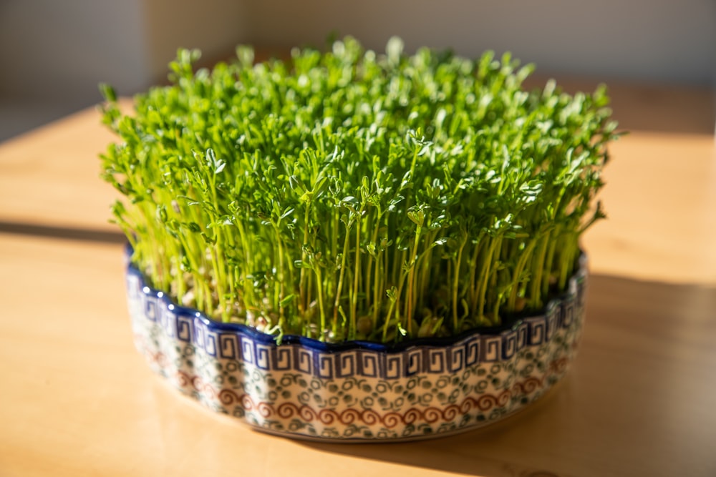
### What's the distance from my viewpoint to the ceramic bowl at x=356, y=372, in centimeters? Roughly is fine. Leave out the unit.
52

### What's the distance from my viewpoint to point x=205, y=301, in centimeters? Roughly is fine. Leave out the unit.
55

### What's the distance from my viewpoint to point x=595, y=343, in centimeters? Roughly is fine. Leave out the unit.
63

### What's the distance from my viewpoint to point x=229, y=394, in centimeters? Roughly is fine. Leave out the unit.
54

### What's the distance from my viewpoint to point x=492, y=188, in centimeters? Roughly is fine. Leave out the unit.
53

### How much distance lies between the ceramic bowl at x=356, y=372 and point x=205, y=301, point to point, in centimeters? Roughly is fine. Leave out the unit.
8

